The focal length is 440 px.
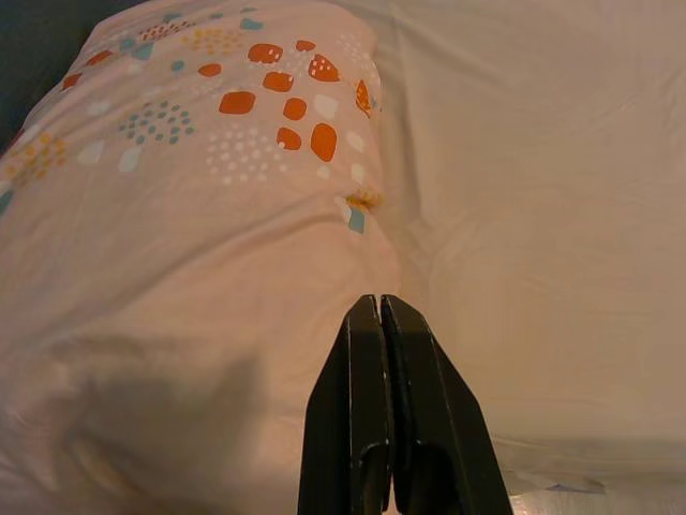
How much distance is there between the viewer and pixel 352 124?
405 millimetres

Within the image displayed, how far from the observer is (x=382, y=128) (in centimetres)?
55.1

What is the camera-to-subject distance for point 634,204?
445 mm

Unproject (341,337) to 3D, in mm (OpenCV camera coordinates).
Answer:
(0, 18, 90)

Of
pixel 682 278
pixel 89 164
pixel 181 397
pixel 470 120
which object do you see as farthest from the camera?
pixel 470 120

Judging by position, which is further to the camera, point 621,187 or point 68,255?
point 621,187

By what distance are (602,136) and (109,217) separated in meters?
0.510

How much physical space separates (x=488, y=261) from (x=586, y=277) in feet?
0.301

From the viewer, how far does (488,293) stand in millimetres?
421

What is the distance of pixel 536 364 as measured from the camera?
0.385 meters

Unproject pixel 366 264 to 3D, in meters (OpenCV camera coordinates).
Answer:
(0.018, 0.011, 0.337)

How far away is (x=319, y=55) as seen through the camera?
0.432m

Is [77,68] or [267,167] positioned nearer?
[267,167]

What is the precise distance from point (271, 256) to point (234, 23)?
299mm

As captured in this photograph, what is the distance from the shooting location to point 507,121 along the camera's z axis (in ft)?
1.727

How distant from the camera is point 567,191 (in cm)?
46.5

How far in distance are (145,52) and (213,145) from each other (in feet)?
0.505

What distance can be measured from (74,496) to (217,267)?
16.8 cm

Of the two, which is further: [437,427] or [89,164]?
[89,164]

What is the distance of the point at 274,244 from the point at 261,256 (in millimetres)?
14

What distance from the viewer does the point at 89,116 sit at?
366 mm

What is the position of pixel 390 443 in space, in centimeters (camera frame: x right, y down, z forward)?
(0.8, 3.1, 6.9)

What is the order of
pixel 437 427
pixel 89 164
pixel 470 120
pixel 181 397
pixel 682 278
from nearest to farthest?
pixel 437 427, pixel 181 397, pixel 89 164, pixel 682 278, pixel 470 120
